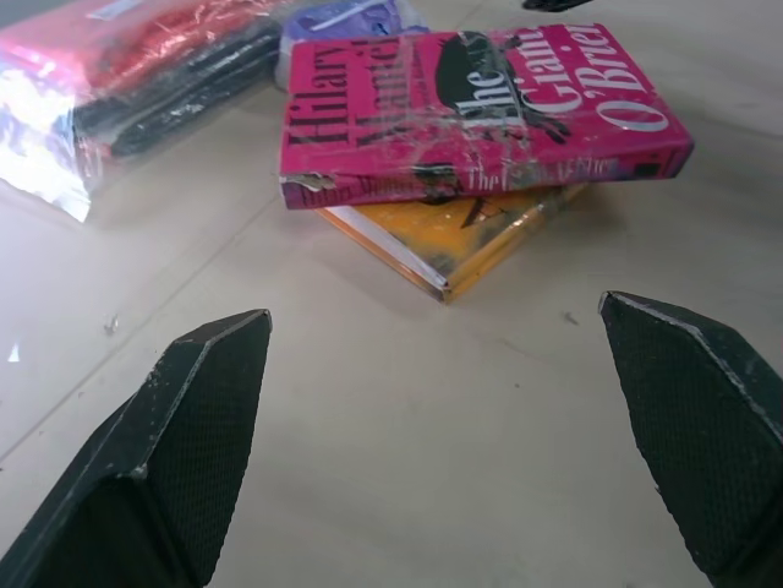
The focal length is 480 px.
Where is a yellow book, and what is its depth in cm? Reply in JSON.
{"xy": [459, 240], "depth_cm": 23.8}
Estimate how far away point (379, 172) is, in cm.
23.2
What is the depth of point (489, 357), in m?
0.218
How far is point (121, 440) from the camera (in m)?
0.060
